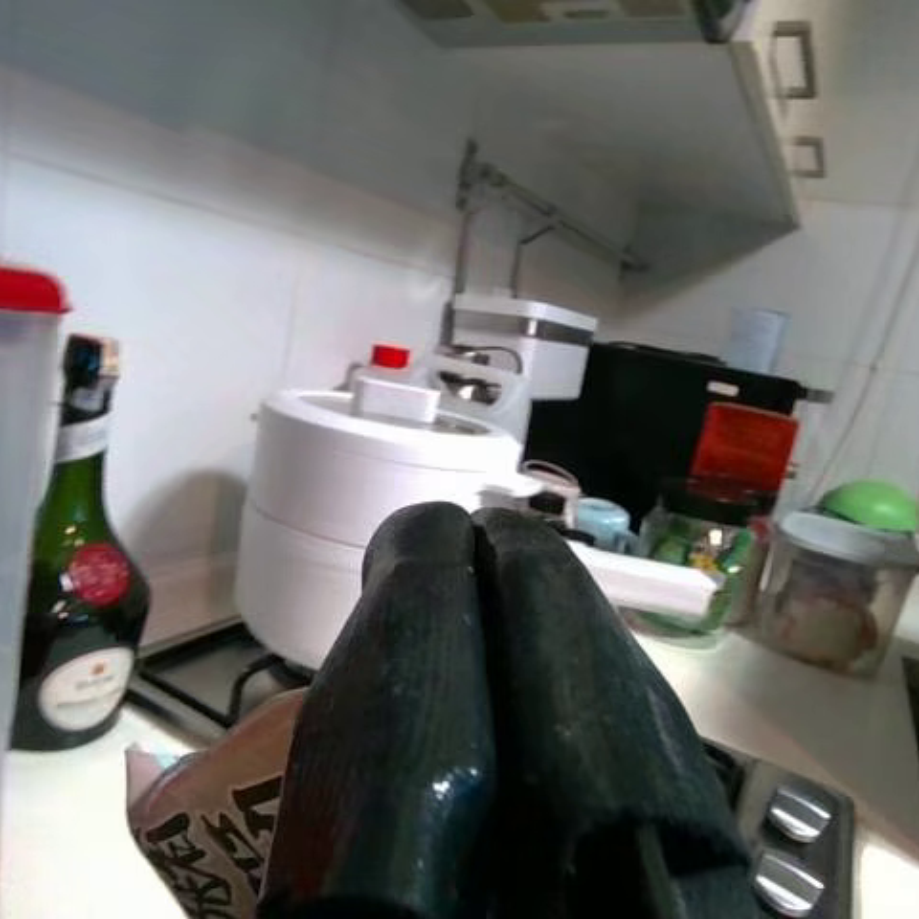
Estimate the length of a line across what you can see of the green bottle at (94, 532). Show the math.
Physical size ≈ 22.3 cm
Edges: (71, 745), (116, 341)
Size in the image = sqrt((116 - 71)^2 + (745 - 341)^2) = 406 px
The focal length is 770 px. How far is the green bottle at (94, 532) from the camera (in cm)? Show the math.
Depth = focal length * physical size / size in the image = 770 * 22.3 / 406 = 42.3 cm
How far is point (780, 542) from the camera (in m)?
0.83
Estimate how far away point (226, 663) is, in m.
0.56
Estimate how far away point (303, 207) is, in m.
0.67
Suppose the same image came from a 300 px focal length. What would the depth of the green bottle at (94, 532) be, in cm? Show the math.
Depth = focal length * physical size / size in the image = 300 * 22.3 / 406 = 16.5 cm
